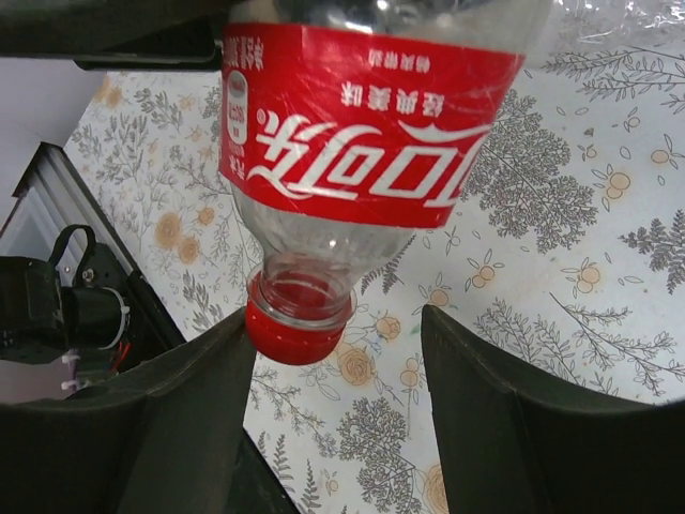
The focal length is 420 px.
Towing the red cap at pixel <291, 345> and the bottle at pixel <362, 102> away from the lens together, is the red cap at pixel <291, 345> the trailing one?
no
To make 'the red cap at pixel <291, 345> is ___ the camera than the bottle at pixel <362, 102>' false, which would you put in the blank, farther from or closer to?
closer to
